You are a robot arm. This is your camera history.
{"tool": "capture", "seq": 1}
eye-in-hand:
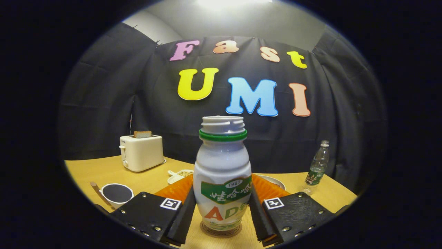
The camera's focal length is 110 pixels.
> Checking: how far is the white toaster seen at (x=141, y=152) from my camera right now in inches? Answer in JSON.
{"answer_in": 14.7}
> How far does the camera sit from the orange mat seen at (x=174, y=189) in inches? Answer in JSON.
{"answer_in": 3.6}
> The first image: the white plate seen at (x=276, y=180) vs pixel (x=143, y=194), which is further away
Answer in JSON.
{"answer": "white plate seen at (x=276, y=180)"}
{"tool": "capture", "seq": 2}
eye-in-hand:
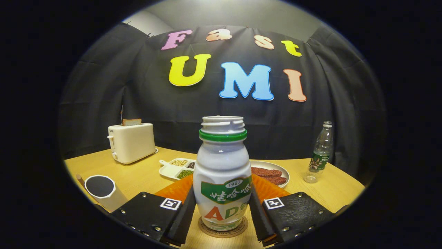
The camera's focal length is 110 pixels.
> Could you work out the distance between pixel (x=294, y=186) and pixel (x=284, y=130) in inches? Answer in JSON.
{"answer_in": 18.8}
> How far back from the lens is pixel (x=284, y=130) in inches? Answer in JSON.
{"answer_in": 25.7}
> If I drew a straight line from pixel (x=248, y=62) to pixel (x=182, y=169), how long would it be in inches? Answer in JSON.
{"answer_in": 31.6}
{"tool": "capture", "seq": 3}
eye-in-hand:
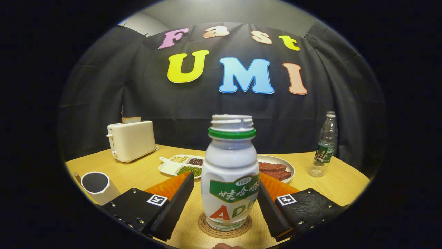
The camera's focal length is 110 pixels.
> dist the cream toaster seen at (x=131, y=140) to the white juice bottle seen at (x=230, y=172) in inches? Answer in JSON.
{"answer_in": 17.0}
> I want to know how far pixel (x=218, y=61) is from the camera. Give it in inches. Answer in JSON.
{"answer_in": 24.4}
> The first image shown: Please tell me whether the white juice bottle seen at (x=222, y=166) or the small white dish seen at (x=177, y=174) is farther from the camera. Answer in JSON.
{"answer": "small white dish"}
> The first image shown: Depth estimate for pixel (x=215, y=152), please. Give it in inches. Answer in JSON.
{"answer_in": 3.3}
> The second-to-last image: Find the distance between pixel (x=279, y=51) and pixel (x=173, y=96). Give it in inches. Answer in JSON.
{"answer_in": 36.5}
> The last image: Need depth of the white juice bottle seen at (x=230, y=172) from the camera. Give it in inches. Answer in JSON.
{"answer_in": 3.3}
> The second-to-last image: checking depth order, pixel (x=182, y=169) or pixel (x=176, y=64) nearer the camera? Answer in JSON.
{"answer": "pixel (x=182, y=169)"}
